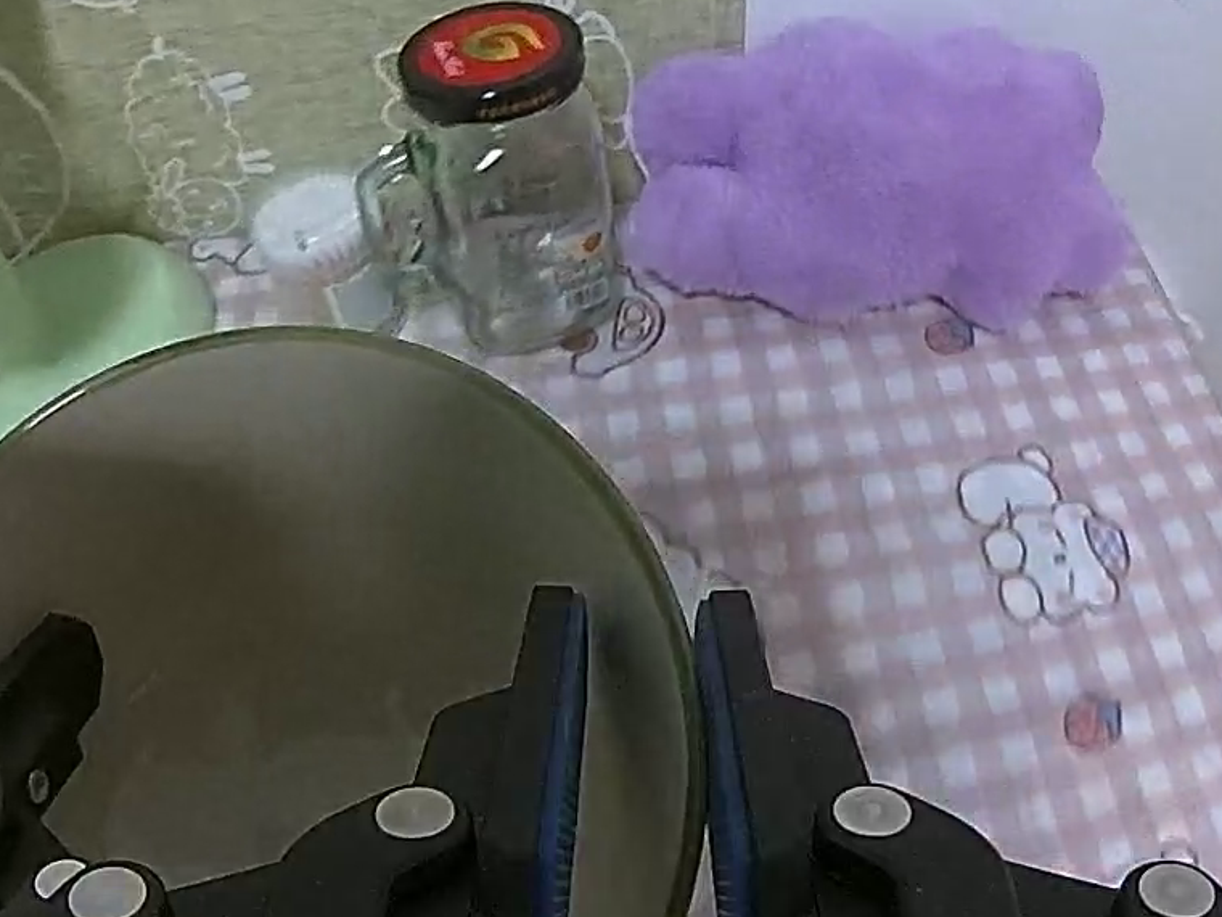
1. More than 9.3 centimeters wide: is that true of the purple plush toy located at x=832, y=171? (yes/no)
yes
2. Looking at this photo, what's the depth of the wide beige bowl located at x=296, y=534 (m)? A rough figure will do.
0.15 meters
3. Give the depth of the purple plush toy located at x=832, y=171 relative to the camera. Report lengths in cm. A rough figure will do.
41 centimeters
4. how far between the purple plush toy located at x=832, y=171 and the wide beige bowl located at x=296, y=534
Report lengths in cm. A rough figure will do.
32 centimeters
